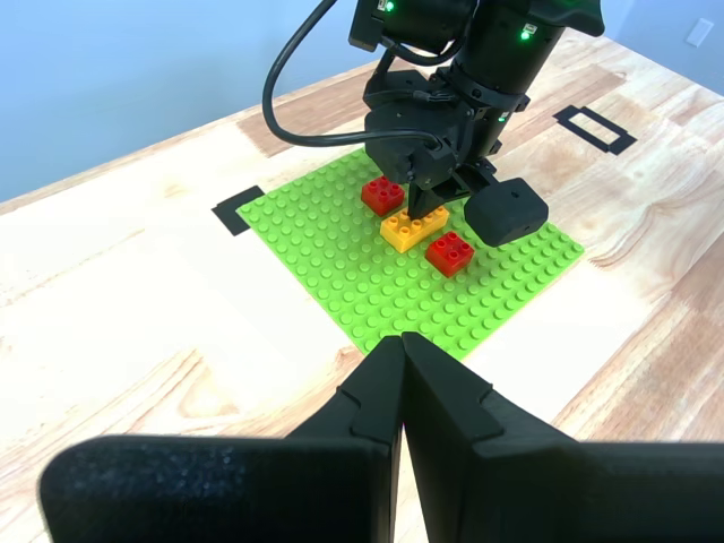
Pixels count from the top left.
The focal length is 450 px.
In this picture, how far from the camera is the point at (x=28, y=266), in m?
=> 0.391 m
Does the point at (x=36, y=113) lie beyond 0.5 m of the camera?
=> yep
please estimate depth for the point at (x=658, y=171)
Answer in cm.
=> 55.0 cm
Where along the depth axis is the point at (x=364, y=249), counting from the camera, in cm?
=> 43.1 cm
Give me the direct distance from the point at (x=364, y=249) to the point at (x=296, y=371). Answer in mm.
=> 138 mm
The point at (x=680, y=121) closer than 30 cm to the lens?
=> nope
